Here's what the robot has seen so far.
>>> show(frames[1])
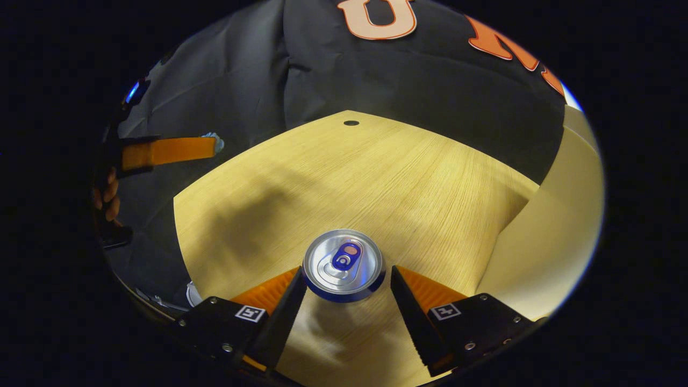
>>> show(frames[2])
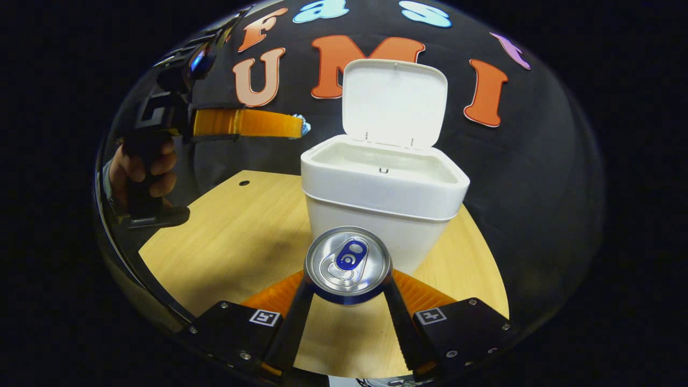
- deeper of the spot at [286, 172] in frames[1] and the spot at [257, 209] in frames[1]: the spot at [286, 172] in frames[1]
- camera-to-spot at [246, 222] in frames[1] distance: 0.261 m
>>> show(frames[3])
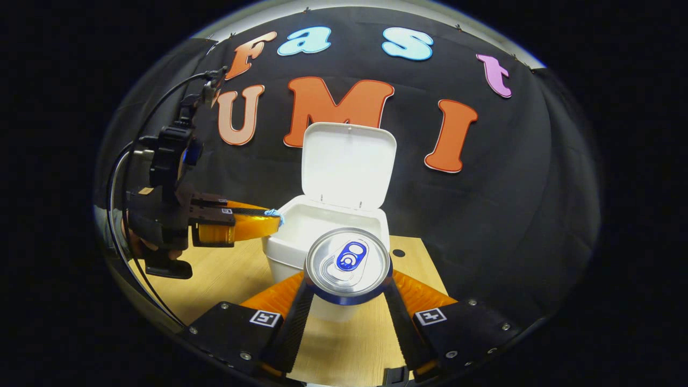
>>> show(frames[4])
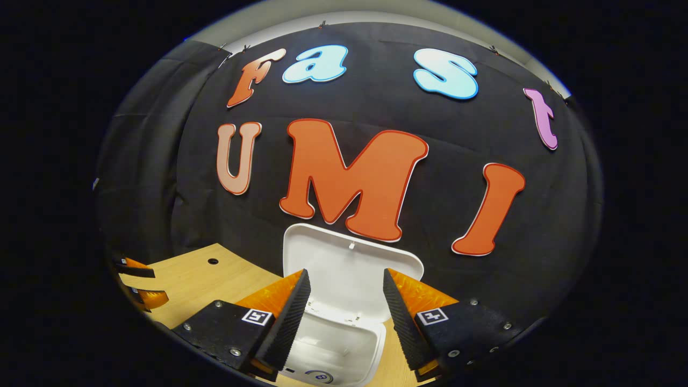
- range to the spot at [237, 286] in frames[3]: 0.348 m
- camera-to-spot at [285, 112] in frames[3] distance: 0.485 m
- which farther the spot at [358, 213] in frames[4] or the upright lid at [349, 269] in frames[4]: the spot at [358, 213] in frames[4]
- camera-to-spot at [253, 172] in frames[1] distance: 0.364 m
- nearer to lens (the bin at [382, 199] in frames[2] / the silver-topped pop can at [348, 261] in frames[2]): the silver-topped pop can
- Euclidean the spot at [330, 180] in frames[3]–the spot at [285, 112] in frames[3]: 0.353 m
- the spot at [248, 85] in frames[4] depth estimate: 0.409 m
